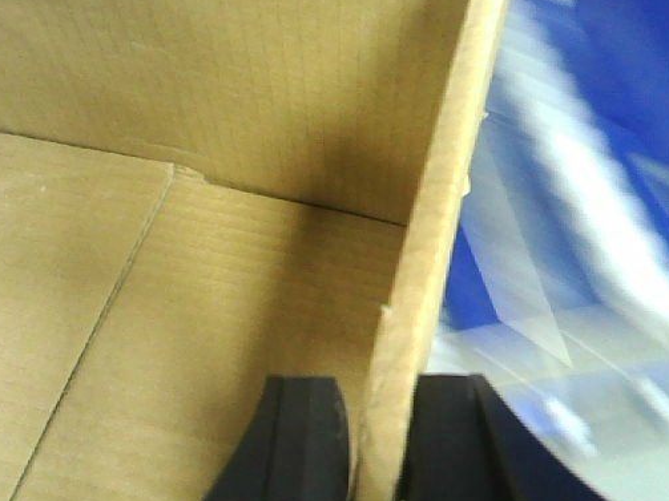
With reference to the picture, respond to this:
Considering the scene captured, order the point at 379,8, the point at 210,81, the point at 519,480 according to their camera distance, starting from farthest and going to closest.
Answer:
1. the point at 210,81
2. the point at 379,8
3. the point at 519,480

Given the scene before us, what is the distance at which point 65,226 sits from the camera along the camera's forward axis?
345mm

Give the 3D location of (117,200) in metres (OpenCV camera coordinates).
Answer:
(-0.115, -0.027, 0.354)

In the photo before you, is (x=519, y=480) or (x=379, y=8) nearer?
(x=519, y=480)

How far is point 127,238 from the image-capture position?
34.5cm

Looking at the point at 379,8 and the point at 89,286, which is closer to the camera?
the point at 379,8

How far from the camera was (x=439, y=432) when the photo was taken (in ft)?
0.31

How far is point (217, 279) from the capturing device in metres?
0.33

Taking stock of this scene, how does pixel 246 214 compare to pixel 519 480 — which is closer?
pixel 519 480

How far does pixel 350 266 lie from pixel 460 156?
0.20 m

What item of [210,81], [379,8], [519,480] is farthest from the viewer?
[210,81]

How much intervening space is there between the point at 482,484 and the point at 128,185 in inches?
12.24

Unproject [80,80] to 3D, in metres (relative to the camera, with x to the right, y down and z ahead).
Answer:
(-0.119, -0.080, 0.315)

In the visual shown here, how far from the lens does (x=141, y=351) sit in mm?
308

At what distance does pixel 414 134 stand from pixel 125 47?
0.428ft

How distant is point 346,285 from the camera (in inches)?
12.95

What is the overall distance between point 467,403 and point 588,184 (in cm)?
38.7

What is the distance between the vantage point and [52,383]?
303mm

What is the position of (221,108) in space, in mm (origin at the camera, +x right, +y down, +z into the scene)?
(-52, -66, 307)

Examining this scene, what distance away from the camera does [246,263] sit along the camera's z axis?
0.33 meters

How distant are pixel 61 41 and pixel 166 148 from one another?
0.242 ft

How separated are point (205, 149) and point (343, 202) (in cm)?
7.5

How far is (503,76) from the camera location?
0.52 m
